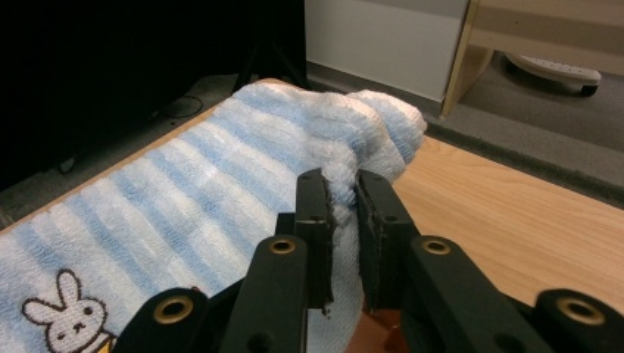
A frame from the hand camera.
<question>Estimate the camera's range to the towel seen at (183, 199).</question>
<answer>11.5 cm</answer>
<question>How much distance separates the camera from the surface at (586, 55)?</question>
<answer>97.5 cm</answer>
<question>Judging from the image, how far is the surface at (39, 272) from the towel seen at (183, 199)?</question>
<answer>4.5 cm</answer>
